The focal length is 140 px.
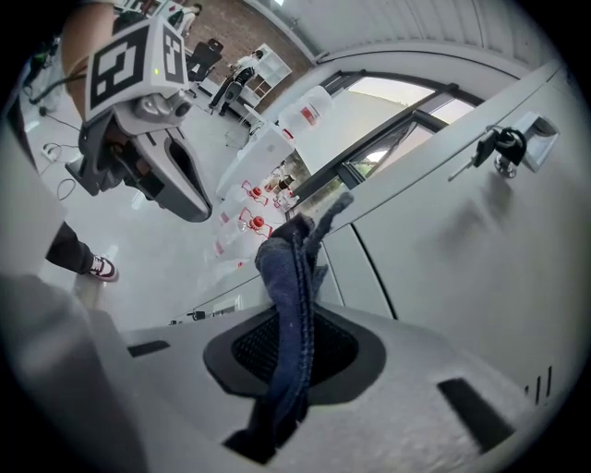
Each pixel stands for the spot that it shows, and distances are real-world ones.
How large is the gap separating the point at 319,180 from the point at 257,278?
118.4 cm

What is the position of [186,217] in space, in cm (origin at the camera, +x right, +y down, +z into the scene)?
(-11.1, -1.4, 11.9)

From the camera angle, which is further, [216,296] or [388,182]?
[216,296]

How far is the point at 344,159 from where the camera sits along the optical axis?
1.058 meters

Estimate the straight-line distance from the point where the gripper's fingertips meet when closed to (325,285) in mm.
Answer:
33

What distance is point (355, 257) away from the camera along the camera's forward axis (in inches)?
4.10

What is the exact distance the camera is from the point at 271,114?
116.43 inches

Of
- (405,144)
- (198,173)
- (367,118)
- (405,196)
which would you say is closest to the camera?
(405,196)

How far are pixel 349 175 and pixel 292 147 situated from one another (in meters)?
0.521

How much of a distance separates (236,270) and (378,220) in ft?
0.701

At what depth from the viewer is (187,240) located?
32.91 inches

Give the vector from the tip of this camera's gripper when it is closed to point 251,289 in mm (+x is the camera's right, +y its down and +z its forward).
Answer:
(-54, 25, 68)

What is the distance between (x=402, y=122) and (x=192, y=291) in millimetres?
1957

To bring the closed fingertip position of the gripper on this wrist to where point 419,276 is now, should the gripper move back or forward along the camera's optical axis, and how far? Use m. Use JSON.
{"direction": "back", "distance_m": 0.036}

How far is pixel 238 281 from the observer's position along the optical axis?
203mm

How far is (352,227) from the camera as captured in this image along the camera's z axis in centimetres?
11.5

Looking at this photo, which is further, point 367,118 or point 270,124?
point 367,118

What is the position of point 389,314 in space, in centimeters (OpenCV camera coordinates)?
(6.1, 5.5, 7.4)

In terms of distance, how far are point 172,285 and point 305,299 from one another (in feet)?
3.148

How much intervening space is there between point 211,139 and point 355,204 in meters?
2.556

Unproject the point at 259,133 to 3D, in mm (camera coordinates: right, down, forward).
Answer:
(-322, -841, 1029)

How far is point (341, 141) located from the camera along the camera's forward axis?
4.082 feet

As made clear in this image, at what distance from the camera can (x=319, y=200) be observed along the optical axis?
1.378 metres

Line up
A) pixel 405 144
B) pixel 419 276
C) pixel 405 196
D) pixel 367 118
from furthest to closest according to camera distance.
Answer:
pixel 367 118 → pixel 405 144 → pixel 405 196 → pixel 419 276

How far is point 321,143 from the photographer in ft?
4.737

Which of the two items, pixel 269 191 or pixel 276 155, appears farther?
pixel 269 191

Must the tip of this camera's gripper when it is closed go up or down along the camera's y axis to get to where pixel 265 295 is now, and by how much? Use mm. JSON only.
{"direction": "down", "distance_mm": 22}
